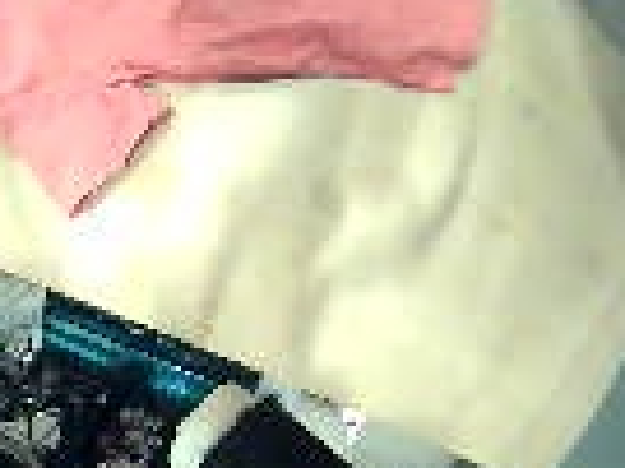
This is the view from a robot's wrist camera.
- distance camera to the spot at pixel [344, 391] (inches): 14
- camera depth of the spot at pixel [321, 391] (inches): 14
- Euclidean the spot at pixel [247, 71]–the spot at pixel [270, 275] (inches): 7
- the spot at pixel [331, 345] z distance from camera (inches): 14
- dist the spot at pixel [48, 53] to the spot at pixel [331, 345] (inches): 17
